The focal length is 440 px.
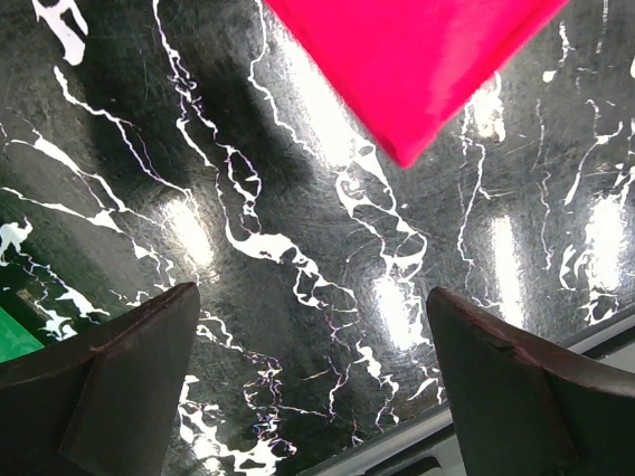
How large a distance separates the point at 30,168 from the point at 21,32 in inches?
1.85

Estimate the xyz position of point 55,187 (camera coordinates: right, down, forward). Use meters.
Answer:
(-0.101, -0.020, 0.168)

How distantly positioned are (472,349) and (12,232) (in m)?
0.17

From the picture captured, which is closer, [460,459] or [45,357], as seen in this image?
[45,357]

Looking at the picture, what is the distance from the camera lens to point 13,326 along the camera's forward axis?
18.7cm

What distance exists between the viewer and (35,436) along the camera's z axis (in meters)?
0.06

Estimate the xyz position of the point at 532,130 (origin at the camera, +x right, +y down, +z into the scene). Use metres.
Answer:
(0.109, -0.055, 0.219)

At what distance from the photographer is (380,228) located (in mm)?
221

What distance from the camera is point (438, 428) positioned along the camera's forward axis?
1.047ft

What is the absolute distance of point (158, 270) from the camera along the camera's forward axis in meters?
0.20

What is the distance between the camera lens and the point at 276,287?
8.63 inches

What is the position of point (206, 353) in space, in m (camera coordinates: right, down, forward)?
(-0.058, 0.060, 0.226)

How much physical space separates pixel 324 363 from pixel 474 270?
0.10m

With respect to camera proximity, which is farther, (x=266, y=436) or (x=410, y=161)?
(x=266, y=436)

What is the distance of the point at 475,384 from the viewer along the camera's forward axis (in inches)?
4.12

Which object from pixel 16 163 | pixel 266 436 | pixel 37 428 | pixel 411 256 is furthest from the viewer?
pixel 266 436

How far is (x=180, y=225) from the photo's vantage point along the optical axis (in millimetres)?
190

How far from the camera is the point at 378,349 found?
261 millimetres

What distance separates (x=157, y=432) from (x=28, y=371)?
49 mm

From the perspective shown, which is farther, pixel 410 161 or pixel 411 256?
pixel 411 256

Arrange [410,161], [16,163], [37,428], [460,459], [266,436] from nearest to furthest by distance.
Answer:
[37,428] < [16,163] < [410,161] < [266,436] < [460,459]

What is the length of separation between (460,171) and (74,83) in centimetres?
17.2

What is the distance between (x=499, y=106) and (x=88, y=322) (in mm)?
217
